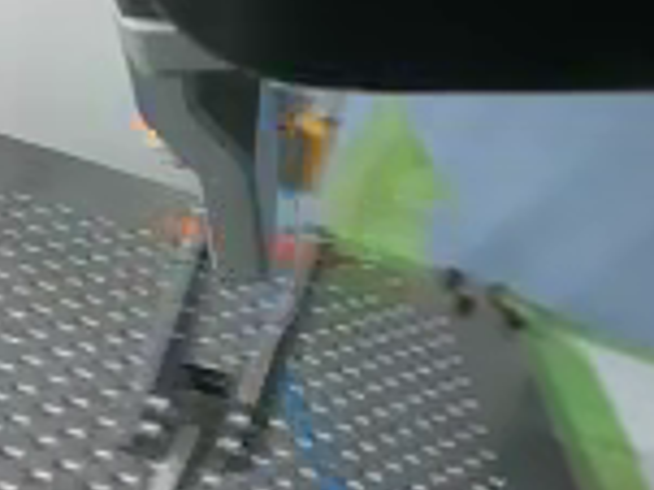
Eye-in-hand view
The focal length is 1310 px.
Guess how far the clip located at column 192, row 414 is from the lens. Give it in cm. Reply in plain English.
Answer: The distance between the lens and the clip located at column 192, row 414 is 30.3 centimeters.
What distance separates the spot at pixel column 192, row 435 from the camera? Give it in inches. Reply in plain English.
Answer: The estimated depth of the spot at pixel column 192, row 435 from the camera is 12.0 inches.
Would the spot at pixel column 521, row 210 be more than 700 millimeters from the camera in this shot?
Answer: yes
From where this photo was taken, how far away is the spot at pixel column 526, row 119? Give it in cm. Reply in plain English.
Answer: In camera coordinates, the spot at pixel column 526, row 119 has a depth of 101.8 centimeters.
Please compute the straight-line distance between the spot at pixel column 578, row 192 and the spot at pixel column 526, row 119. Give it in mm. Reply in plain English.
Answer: The segment joining the spot at pixel column 578, row 192 and the spot at pixel column 526, row 119 has a length of 80 millimeters.
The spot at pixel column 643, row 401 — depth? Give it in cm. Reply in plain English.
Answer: The range from the camera to the spot at pixel column 643, row 401 is 69.9 centimeters.
